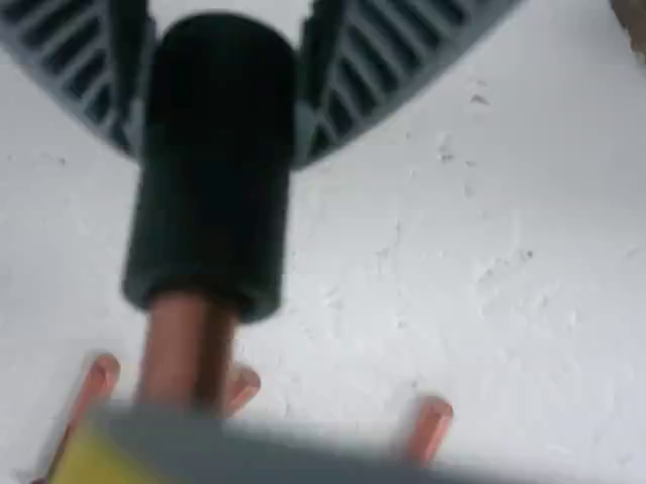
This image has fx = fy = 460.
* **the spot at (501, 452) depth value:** 8.3 in.
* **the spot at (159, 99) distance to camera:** 3.9 in.
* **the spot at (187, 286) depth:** 3.4 in.
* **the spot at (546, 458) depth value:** 8.2 in.
